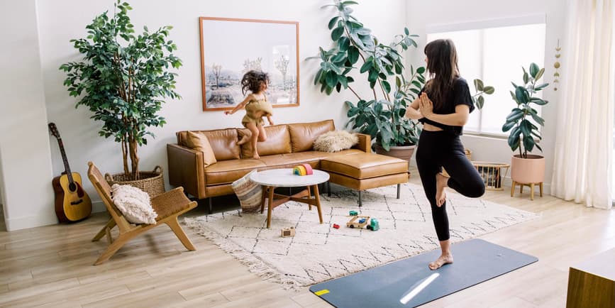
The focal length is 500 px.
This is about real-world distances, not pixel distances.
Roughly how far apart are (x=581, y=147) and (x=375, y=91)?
2696 millimetres

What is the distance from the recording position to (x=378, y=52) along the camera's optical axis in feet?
20.5

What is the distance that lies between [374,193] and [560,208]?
6.09 ft

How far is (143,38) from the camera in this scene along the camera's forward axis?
440 centimetres

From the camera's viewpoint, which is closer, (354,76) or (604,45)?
(604,45)

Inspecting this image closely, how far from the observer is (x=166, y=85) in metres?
4.58

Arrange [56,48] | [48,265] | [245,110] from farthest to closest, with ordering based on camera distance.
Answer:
[245,110]
[56,48]
[48,265]

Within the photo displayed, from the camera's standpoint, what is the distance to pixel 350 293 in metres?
3.04

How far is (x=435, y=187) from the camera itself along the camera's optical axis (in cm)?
316

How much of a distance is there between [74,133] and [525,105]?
4598 millimetres

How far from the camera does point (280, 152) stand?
5703mm

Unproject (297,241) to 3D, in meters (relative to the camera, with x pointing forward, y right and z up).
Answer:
(3.98, -0.08, -0.70)

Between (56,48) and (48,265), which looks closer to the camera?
(48,265)

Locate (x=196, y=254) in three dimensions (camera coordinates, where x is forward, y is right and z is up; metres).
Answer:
(3.77, -0.84, -0.76)

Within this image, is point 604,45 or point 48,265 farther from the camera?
point 604,45

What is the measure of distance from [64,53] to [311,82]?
2.82 m

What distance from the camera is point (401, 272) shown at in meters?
3.33

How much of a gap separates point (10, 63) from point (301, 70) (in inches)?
123

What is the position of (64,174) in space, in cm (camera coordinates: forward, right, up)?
(461, -226, -19)

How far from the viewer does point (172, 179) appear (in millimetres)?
5305

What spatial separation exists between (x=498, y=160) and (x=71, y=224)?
15.5 ft

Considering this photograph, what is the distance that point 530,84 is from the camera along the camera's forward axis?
17.8ft

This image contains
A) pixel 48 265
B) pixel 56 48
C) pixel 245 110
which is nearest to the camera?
pixel 48 265
